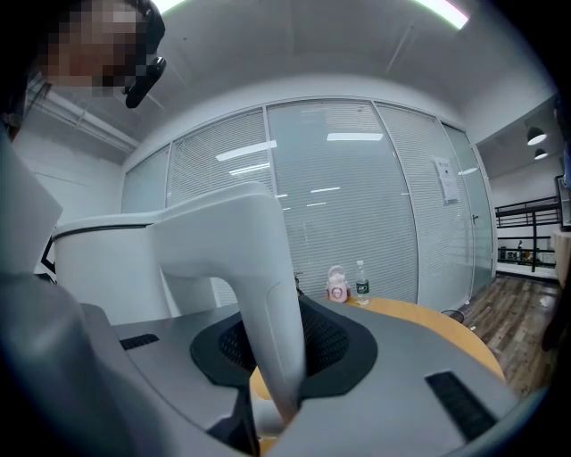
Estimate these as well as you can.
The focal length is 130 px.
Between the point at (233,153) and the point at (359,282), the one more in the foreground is the point at (359,282).
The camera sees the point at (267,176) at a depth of 95.8 centimetres.
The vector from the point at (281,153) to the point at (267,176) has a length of 21.3 centimetres.
